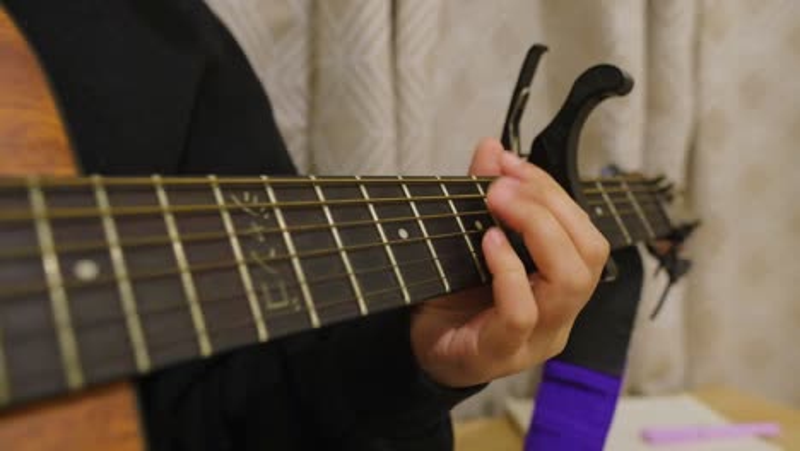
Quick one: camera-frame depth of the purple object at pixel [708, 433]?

29 inches

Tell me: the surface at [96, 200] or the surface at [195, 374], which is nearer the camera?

the surface at [96, 200]

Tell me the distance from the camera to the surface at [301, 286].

15 inches

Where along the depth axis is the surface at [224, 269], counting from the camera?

14 inches

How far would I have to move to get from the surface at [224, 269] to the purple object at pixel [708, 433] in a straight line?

21 inches

